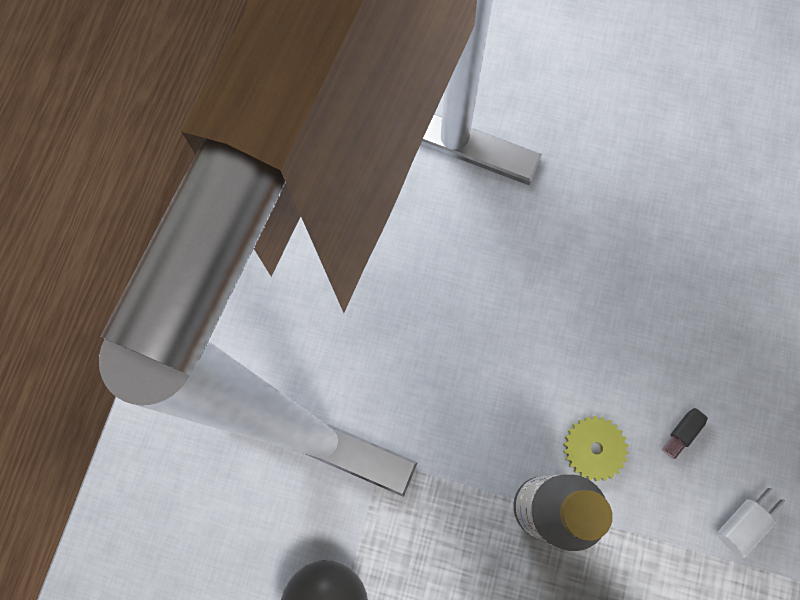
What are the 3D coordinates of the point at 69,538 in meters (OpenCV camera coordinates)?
(-0.273, 0.197, 0.609)

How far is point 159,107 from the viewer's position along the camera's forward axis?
5.440 feet

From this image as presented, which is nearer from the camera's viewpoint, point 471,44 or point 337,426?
point 471,44

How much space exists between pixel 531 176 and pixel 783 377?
0.278m

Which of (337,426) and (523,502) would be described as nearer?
(523,502)

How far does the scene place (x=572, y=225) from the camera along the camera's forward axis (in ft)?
2.194

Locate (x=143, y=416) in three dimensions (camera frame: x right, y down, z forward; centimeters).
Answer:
(-22.0, 10.0, 63.2)

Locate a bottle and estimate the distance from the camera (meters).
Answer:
(563, 511), 0.461 meters

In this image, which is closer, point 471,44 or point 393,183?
point 393,183

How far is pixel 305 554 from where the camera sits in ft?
1.979

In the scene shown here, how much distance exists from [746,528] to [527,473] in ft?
0.572

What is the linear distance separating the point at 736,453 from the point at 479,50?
39.2 centimetres

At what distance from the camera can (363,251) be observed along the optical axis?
35.7 centimetres

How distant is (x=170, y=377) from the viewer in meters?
0.203

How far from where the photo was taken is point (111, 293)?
1.555 metres

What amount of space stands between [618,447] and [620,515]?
0.181ft

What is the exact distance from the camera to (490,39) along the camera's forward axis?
2.349 feet

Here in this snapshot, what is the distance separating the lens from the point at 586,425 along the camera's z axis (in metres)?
0.617
